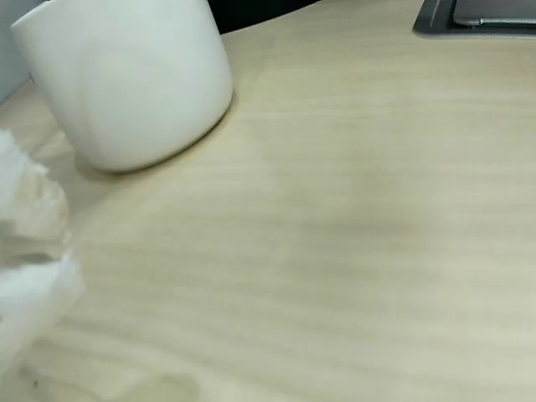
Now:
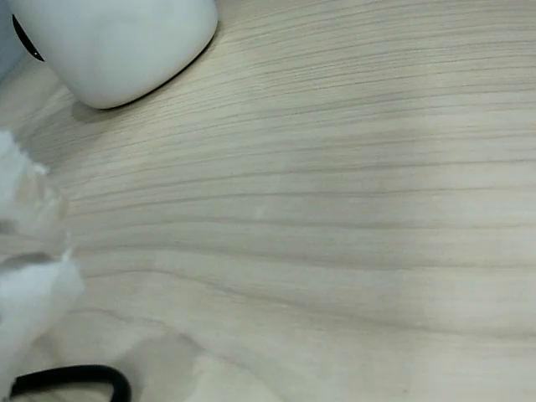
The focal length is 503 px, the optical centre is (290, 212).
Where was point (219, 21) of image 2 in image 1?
[235, 91]
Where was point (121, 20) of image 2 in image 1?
[130, 88]
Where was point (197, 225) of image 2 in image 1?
[190, 331]
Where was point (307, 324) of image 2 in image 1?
out of view
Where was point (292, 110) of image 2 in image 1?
[298, 222]
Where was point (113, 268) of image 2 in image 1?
[103, 354]
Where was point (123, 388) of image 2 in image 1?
out of view
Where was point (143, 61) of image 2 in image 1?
[151, 133]
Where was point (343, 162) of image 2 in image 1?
[344, 294]
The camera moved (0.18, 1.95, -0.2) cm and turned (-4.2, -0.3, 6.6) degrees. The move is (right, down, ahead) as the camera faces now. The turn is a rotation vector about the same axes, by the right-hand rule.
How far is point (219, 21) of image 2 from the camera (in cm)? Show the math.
In image 1: (235, 91)
Lens distortion: too large to triangulate
Depth ≈ 18.6 cm
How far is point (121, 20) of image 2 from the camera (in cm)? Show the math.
In image 1: (130, 88)
Lens distortion: too large to triangulate
Depth ≈ 14.1 cm
